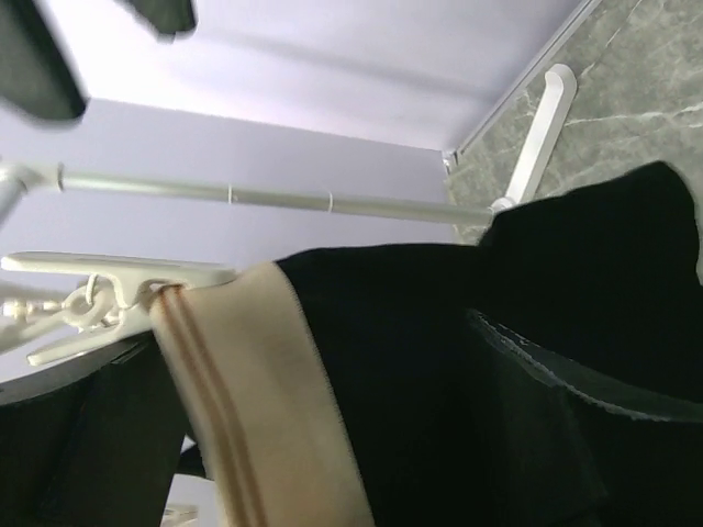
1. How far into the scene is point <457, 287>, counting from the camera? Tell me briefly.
16.0 centimeters.
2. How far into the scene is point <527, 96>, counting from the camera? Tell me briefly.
56.2 centimeters.
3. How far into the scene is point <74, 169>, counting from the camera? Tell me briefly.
39.7 centimeters.
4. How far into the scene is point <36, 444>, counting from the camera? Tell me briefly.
6.9 centimeters.
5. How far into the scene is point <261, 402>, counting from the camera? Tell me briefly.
10.1 centimeters.
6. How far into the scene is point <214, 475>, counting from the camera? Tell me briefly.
9.5 centimeters.
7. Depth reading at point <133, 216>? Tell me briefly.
Depth: 57.1 centimeters.
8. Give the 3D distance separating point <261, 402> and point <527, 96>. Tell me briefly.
Somewhere around 58.6 centimeters.
